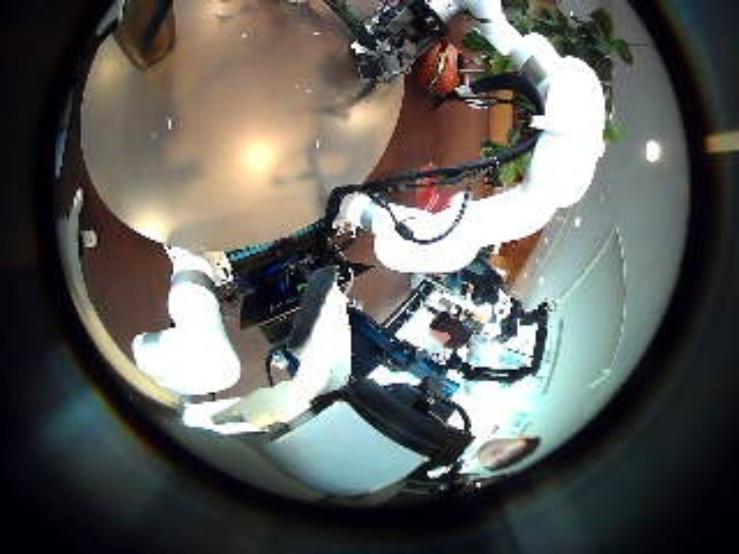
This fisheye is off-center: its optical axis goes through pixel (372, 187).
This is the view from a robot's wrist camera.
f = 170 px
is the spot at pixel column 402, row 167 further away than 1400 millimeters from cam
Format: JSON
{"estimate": true}
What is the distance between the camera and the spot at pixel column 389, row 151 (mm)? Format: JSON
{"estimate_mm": 1688}
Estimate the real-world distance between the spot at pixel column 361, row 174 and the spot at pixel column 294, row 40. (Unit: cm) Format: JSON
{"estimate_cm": 37.2}
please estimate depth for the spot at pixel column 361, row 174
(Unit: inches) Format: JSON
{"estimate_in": 19.4}
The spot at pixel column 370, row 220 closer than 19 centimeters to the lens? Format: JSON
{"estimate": false}
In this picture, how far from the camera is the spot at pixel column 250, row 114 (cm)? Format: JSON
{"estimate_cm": 26.3}
